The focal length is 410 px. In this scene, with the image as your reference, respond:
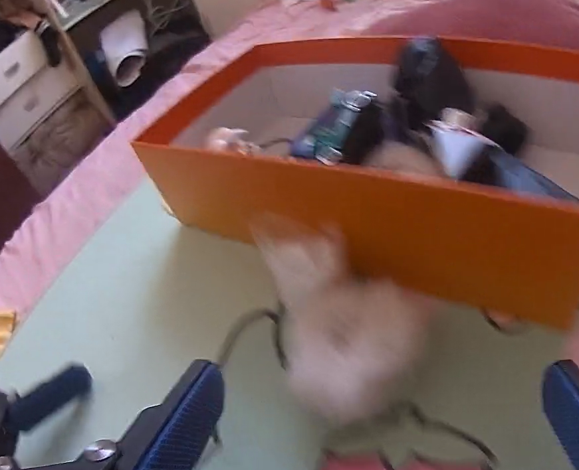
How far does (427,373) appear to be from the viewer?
147 mm

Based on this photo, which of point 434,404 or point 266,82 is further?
point 266,82

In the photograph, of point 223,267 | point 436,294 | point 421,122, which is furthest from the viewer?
point 223,267

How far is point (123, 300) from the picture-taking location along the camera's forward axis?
24.2 centimetres

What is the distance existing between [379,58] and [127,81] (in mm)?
1645

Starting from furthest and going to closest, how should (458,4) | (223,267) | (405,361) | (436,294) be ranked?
(458,4), (223,267), (436,294), (405,361)

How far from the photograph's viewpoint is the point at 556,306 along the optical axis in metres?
0.13

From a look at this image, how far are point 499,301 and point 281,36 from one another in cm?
97.7

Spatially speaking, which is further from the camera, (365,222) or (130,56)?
(130,56)

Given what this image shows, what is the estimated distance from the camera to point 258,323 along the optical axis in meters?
0.19

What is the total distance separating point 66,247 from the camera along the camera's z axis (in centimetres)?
66.8

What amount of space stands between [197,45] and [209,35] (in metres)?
0.07

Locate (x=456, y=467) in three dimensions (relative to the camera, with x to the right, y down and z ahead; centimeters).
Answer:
(5.4, 8.2, 11.8)

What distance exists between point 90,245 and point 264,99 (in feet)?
0.58

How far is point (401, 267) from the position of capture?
0.537 feet

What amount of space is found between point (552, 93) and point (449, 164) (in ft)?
0.29

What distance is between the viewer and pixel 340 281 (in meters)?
0.16

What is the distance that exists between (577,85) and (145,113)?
942 millimetres

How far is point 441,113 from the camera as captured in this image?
185 millimetres

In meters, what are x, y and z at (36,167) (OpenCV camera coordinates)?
(-1.234, -0.321, 1.679)

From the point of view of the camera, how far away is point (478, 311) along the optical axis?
15.6cm

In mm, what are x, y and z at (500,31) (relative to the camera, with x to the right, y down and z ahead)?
(151, -160, 255)

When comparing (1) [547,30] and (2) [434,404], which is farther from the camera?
(1) [547,30]
